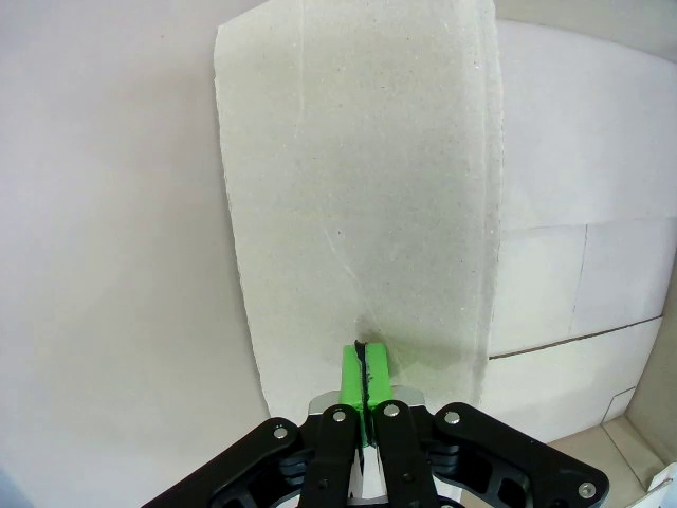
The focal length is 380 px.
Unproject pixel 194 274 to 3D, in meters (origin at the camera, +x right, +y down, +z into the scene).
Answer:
(-0.082, 0.010, 0.210)

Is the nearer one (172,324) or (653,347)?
(172,324)

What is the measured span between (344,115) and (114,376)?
0.759 ft

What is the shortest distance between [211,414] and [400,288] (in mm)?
180

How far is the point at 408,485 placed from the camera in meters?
0.07

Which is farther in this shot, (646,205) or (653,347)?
(653,347)

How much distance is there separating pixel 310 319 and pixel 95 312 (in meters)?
0.15

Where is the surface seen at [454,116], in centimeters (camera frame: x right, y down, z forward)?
(3.9, -4.7, 11.8)

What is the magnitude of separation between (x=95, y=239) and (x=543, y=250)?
0.28m

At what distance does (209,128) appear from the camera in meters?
0.18

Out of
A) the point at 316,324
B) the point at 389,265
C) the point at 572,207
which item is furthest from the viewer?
the point at 572,207

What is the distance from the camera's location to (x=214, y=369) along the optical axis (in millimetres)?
234

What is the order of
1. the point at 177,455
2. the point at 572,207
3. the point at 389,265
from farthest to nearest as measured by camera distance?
the point at 177,455, the point at 572,207, the point at 389,265

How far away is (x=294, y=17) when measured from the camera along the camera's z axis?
13.4cm

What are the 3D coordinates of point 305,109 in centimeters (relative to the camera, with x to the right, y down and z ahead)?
(-1.3, -6.0, 14.7)

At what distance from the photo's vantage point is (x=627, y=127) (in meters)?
0.20

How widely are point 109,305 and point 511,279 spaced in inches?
10.15

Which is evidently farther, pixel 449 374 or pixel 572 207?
pixel 572 207

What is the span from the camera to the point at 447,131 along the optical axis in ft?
0.40

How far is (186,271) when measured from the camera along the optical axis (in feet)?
0.69

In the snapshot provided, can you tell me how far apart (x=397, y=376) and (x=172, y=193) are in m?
0.15

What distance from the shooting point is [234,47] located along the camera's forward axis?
0.513 ft

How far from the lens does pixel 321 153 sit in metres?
0.15
